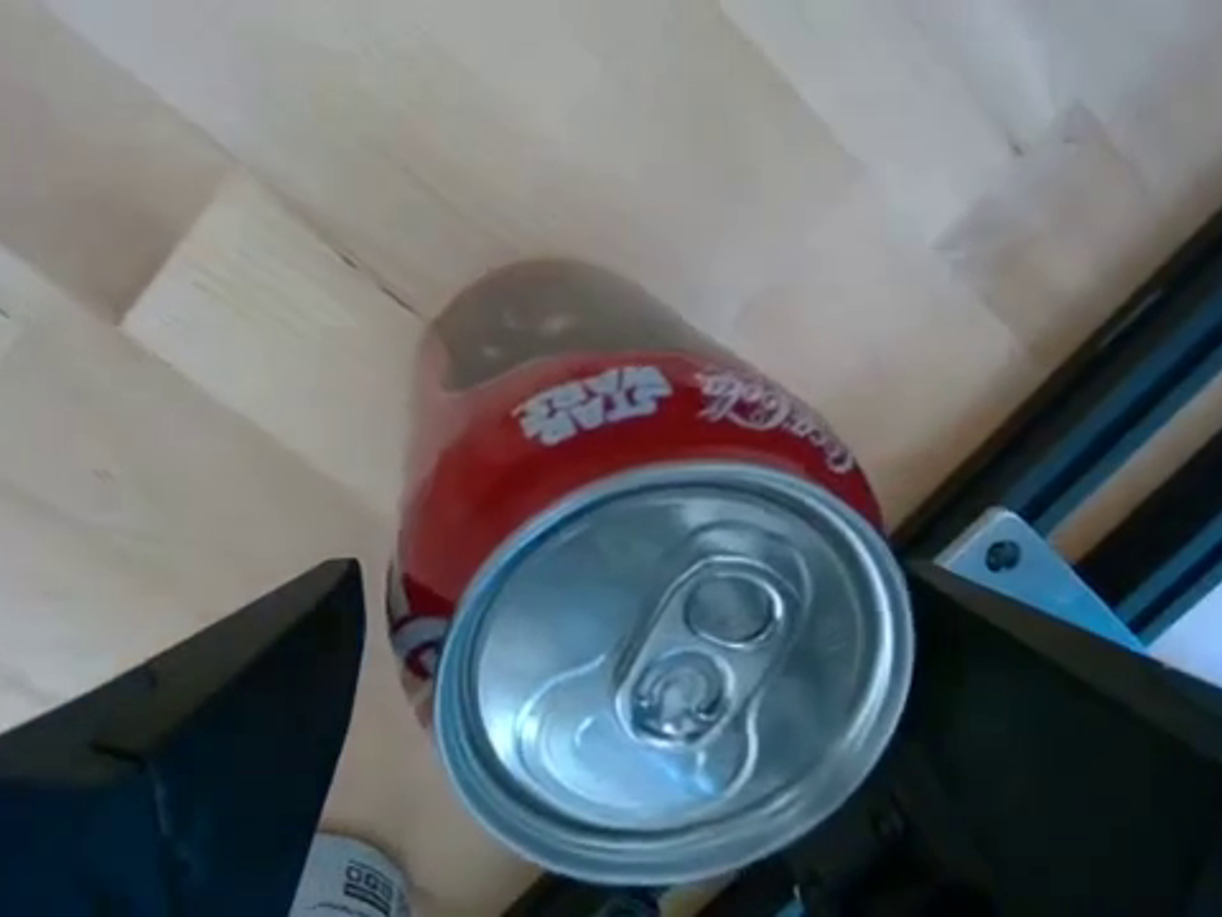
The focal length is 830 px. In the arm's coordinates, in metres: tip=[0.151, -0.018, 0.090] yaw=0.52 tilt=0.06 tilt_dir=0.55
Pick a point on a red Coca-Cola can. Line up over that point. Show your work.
Red Coca-Cola can: pixel (663, 635)
Where the gripper would land: (636, 594)
Gap right in the image ≈ -0.002 m
Gap up in the image ≈ 0.010 m, after correcting for the viewing angle (in raw pixels, the point is below the landing spot)
Image right, in the arm's axes = (cos(yaw), sin(yaw)) = (cos(0.52), sin(0.52)) = (0.868, 0.497)
Image up, in the arm's axes = (-sin(yaw), cos(yaw)) = (-0.497, 0.868)
Move = gap right × image right + gap up × image up = -0.002 × (0.868, 0.497) + 0.010 × (-0.497, 0.868) = (-0.007, 0.008) m
New position = tip + move = (0.151, -0.018) + (-0.007, 0.008) = (0.144, -0.010) m
Length of the move = √((-0.007)² + 0.008²) = 0.011 m
Lined up before moving (within 0.02 m)? 0.011 < 0.02, so yes
